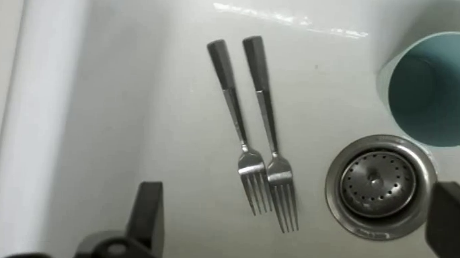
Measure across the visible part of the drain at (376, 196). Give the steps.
Real size ≈ 11.3 cm
Edge pixels: (365, 237), (393, 135)
Size in the image = √((393 - 365)² + (237 - 135)²) = 106 px
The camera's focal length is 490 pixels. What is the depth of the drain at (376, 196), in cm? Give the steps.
Depth = focal length · real size / size in the image = 490 · 11.3 / 106 = 52.2 cm
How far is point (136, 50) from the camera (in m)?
0.455
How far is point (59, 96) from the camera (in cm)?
35.0
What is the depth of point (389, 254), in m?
0.531
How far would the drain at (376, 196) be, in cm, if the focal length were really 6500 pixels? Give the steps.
Depth = focal length · real size / size in the image = 6500 · 11.3 / 106 = 692.9 cm
